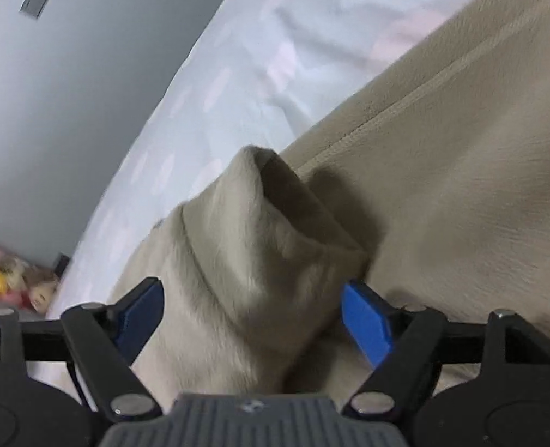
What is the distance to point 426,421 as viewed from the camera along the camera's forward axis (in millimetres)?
55

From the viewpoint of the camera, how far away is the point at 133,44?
52.24 inches

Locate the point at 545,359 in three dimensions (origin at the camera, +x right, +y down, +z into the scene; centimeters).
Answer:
(5.6, 2.9, 6.8)

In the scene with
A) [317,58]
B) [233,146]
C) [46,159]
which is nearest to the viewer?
[317,58]

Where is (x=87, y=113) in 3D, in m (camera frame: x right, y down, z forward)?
(-0.736, -0.425, 1.436)

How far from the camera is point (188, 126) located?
596mm

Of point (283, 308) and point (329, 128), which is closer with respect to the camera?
point (283, 308)

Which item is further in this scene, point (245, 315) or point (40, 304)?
point (40, 304)

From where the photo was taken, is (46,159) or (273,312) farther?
(46,159)

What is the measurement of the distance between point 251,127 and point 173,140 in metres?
0.266

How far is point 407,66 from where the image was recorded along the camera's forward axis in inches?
7.72

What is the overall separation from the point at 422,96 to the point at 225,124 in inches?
12.73

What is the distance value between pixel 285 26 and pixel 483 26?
326 mm

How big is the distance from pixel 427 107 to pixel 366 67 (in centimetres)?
12.2

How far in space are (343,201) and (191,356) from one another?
0.366 ft

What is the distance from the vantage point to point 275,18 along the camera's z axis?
483 mm

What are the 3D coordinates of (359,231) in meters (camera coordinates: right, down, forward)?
(0.043, 0.005, 0.203)

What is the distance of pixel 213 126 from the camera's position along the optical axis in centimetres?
50.5

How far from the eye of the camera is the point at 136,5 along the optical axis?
1243 mm

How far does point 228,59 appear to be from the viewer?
1.879 ft

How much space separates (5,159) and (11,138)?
10.5cm

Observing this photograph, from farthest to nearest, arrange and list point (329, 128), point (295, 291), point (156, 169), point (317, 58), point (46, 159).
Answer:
point (46, 159) > point (156, 169) > point (317, 58) > point (329, 128) > point (295, 291)

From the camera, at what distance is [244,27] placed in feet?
1.880
